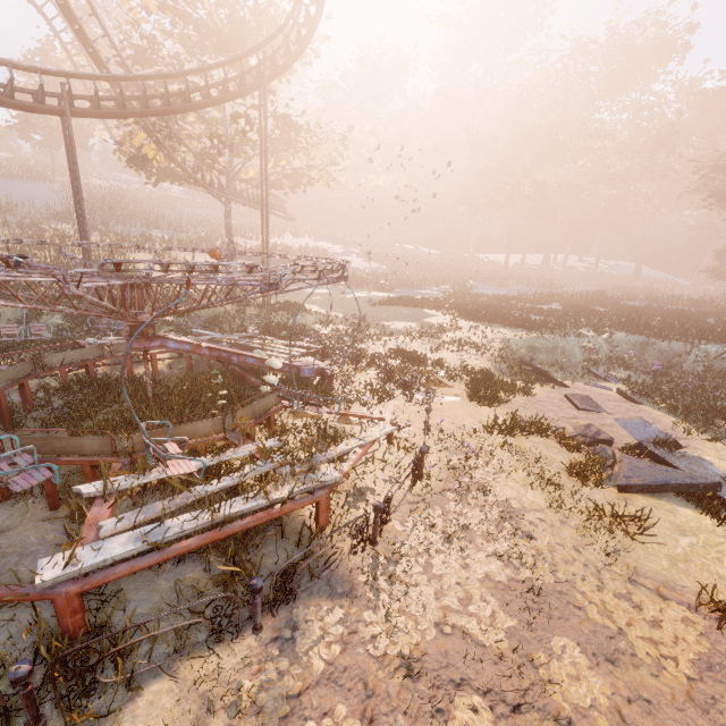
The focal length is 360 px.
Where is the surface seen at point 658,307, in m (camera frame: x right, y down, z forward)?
(26.71, -4.97, 32.81)

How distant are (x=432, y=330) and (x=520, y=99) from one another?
53.9 meters

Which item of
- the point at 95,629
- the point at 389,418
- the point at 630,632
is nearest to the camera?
the point at 95,629

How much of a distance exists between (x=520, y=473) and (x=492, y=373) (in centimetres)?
704

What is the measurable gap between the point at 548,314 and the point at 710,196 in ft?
95.0

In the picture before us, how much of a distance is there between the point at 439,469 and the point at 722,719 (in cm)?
467

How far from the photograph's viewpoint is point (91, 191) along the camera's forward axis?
51250 mm

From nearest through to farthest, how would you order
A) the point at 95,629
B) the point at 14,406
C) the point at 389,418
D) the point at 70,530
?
the point at 95,629, the point at 70,530, the point at 389,418, the point at 14,406

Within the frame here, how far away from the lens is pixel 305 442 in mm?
7645

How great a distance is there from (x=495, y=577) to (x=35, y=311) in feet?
71.1

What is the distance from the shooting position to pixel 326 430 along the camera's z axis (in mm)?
8750

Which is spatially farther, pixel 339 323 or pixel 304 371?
pixel 339 323

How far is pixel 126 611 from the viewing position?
14.4ft

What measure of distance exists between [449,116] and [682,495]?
63.9m

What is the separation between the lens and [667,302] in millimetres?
38750

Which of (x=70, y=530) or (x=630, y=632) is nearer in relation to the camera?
(x=630, y=632)

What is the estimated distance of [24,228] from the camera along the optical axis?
104ft

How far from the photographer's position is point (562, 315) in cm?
2442

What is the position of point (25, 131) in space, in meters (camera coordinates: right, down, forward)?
(-44.51, -30.60, 47.88)

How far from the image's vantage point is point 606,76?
155 ft

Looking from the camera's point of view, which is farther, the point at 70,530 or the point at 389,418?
the point at 389,418

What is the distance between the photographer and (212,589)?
4730mm

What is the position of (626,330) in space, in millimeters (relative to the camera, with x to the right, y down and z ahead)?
(14690, -1801, 20219)
